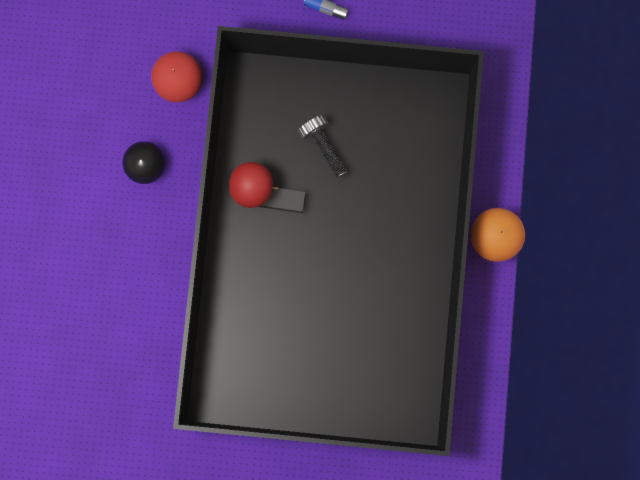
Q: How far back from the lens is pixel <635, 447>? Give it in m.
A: 2.68 m
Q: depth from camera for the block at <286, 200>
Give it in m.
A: 1.83 m
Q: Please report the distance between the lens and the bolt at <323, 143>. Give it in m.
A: 1.83 m
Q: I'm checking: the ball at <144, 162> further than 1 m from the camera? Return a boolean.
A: true
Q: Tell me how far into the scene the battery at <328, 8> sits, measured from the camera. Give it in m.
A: 1.87 m
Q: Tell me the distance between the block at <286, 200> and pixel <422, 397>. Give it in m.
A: 0.37 m
